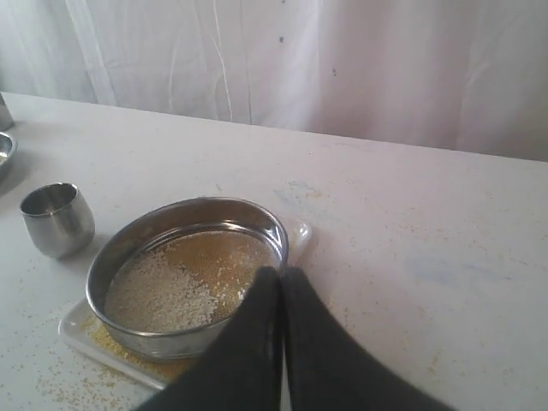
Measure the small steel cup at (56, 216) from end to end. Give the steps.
Physical size ≈ 9.0 cm
Endpoints: (42, 187), (74, 252)
Size in pixels = √((74 - 42)² + (252 - 187)²) = 72 px
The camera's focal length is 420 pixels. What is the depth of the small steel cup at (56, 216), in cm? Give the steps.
Depth = focal length · physical size / size in pixels = 420 · 9.0 / 72 = 52.5 cm
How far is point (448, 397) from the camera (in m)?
0.358
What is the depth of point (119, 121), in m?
0.854
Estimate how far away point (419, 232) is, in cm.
52.6
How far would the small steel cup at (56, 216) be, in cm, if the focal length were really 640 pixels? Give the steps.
Depth = focal length · physical size / size in pixels = 640 · 9.0 / 72 = 80.0 cm
